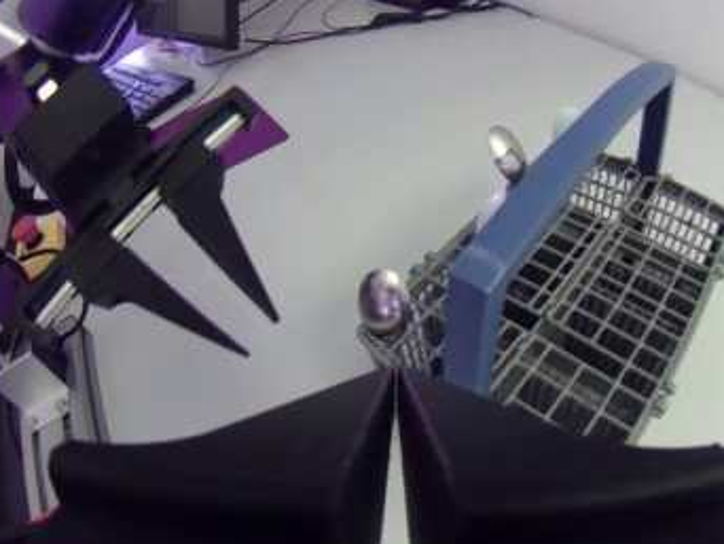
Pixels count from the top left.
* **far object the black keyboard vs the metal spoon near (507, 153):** The black keyboard.
